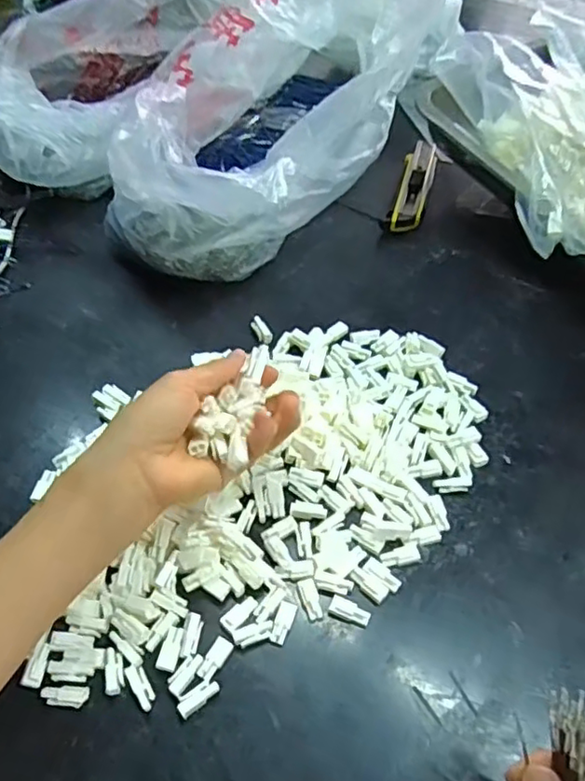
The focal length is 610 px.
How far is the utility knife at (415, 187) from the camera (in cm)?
62.6
